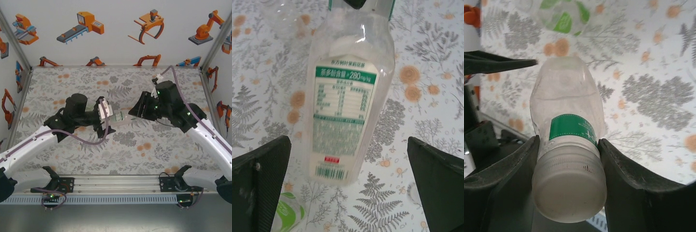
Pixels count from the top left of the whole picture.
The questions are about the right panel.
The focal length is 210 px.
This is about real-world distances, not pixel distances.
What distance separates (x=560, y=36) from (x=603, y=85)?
0.160 metres

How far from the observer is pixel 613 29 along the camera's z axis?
0.395 m

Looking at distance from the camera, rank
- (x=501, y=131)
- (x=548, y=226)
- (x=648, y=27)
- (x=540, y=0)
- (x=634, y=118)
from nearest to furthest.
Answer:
(x=540, y=0)
(x=648, y=27)
(x=634, y=118)
(x=548, y=226)
(x=501, y=131)

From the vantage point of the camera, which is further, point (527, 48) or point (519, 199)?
point (527, 48)

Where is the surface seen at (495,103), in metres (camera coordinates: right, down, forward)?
(-0.281, -0.042, 0.677)

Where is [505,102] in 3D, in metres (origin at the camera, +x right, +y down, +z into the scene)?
(-0.234, -0.042, 0.643)

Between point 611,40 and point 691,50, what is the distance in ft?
0.468

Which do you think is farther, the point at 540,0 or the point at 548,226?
the point at 548,226

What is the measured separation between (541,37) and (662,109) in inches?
13.22

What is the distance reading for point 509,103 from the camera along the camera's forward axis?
629 millimetres

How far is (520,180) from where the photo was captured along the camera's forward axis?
0.089m

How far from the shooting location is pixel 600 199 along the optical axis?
105 mm

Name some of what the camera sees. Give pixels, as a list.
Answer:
- white cap (569, 187)

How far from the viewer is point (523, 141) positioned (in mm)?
607

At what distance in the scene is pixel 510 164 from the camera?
0.091 meters

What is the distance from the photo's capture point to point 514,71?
59.3cm

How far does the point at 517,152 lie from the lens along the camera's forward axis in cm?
10.7

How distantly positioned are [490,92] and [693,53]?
23.72 inches
